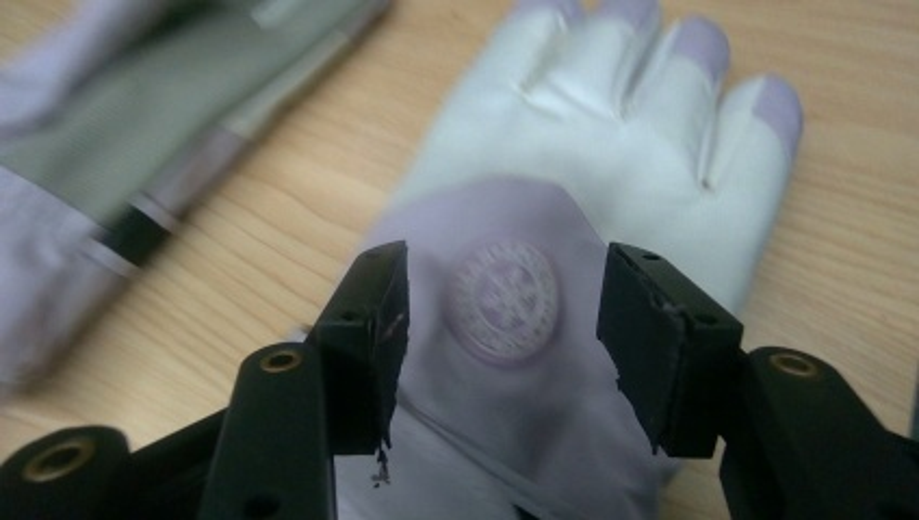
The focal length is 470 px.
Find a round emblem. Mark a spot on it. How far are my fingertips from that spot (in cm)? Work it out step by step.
Where the fingertips would meet: pixel (495, 295), depth ≈ 11.2 cm
Round emblem: pixel (503, 297), depth ≈ 14.0 cm
Ahead = object depth − fingertip depth = 14.0 − 11.2 = 2.8 cm
Right of the fingertips ≈ 0.5 cm
Down from the fingertips ≈ 0.3 cm
Total distance = √(ahead² + right² + down²) = √(2.8² + 0.5² + 0.3²) = 2.9 cm
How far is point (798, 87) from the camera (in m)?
0.179
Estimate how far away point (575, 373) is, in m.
0.126
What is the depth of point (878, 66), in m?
0.179
